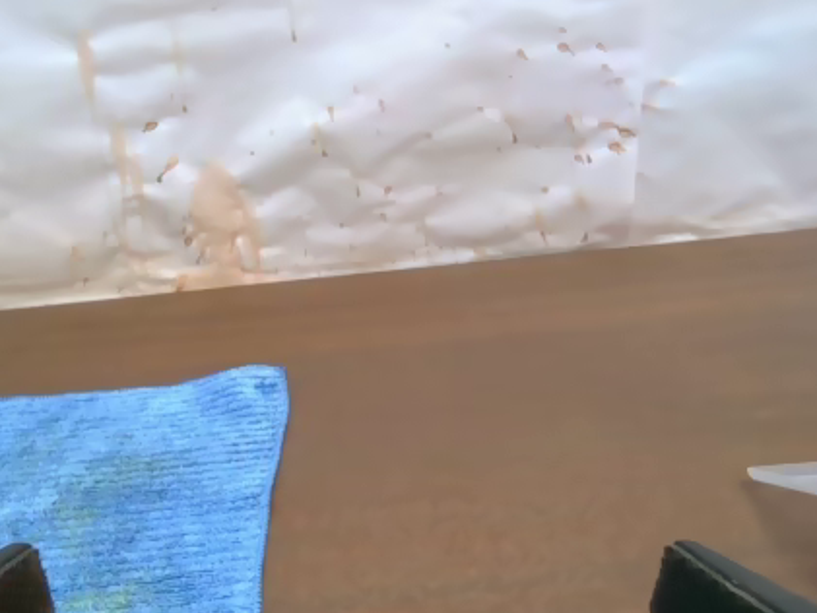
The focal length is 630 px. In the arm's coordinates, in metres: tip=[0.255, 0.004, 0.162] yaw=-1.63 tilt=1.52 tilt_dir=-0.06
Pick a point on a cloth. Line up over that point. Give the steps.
Cloth: at (61, 522)
Spot straight below the gripper: below the image
Offset right in the image ≈ -0.181 m
Offset up in the image ≈ 0.180 m
Image right, in the arm's axes = (cos(yaw), sin(yaw)) = (cos(-1.63), sin(-1.63)) = (-0.059, -0.998)
Image up, in the arm's axes = (-sin(yaw), cos(yaw)) = (0.998, -0.059)
Move = offset right × image right + offset up × image up = -0.181 × (-0.059, -0.998) + 0.180 × (0.998, -0.059) = (0.190, 0.170) m
Goal = tip + move = (0.255, 0.004) + (0.190, 0.170) = (0.445, 0.174) m
Distance to move = √(0.190² + 0.170²) = 0.255 m
Lined up before the move (within 0.02 m)? 0.255 ≥ 0.02, so no
